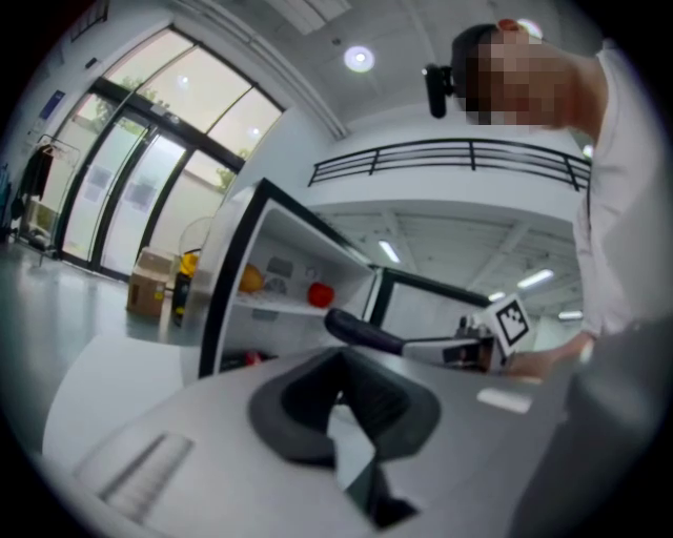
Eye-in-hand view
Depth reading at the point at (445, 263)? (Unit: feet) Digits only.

11.5

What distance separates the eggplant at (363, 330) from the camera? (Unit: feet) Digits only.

0.7

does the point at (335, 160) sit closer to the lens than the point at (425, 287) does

No.

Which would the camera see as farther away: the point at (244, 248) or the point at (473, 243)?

point at (473, 243)

